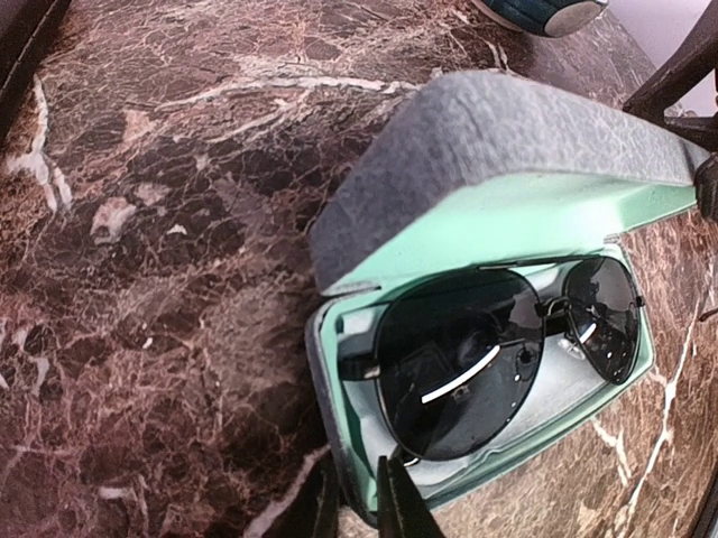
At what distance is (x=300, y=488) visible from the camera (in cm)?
10.0

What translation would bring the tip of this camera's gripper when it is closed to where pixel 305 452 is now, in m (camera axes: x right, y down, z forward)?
(-0.015, -0.001, 0.011)

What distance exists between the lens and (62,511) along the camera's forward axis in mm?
74

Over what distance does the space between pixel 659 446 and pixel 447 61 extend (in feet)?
0.809

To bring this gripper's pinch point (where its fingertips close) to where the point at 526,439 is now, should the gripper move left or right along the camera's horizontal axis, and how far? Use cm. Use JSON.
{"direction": "right", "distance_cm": 5.9}

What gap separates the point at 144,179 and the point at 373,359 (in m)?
0.091

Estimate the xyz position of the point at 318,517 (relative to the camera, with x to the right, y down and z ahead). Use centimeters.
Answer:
(-0.6, 4.8, 6.5)

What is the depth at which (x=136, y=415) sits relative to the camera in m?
0.091

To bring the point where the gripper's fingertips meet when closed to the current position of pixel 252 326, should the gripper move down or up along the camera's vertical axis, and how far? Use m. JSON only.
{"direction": "up", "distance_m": 0.038}

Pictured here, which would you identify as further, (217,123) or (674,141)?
(217,123)

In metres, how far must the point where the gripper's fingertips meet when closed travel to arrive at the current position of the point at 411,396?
0.025

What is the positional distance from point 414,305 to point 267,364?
0.045 meters

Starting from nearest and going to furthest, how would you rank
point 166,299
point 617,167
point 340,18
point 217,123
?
point 617,167 → point 166,299 → point 217,123 → point 340,18

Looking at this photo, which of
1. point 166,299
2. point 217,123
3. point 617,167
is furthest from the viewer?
point 217,123

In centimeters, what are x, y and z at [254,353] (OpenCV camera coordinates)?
(-2.8, 2.4, 10.8)

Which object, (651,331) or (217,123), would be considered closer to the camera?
(217,123)

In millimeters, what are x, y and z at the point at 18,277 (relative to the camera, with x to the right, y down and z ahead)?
(-102, 2, 88)

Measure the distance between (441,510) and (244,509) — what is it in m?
0.065

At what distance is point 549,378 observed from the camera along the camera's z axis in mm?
125

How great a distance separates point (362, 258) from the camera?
0.236 ft

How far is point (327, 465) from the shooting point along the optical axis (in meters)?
0.104

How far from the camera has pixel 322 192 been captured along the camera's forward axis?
0.425ft

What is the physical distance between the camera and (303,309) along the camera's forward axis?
0.116 meters

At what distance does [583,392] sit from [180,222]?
6.25 inches

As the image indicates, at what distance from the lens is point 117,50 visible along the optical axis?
11.9 centimetres

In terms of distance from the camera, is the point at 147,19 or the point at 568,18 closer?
the point at 147,19

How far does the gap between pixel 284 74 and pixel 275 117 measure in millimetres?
24
